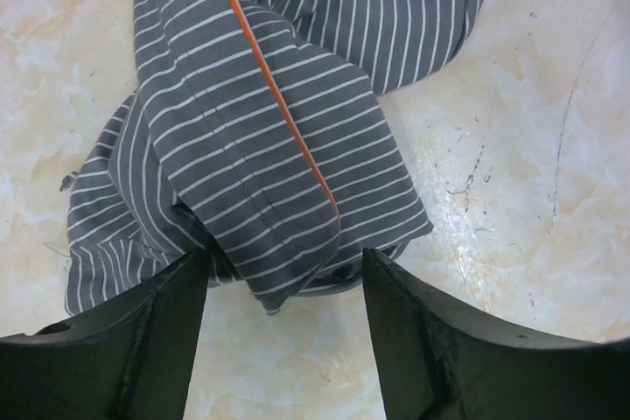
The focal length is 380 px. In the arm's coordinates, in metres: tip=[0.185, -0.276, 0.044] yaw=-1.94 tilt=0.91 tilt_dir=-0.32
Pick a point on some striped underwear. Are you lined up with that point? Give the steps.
Striped underwear: pixel (256, 148)
Going straight down, the gripper lands at: (283, 259)
Error right in the picture ≈ -0.008 m
Error up in the picture ≈ 0.039 m
Picture right, in the arm's axes = (cos(yaw), sin(yaw)) = (cos(-1.94), sin(-1.94)) = (-0.361, -0.933)
Picture up, in the arm's axes = (-sin(yaw), cos(yaw)) = (0.933, -0.361)
Move = error right · picture right + error up · picture up = -0.008 · (-0.361, -0.933) + 0.039 · (0.933, -0.361) = (0.039, -0.007) m
Goal = tip + move = (0.185, -0.276) + (0.039, -0.007) = (0.224, -0.283) m
Distance to move = √(0.039² + (-0.007)²) = 0.040 m
Lined up (within 0.02 m)? 0.040 ≥ 0.02, so no
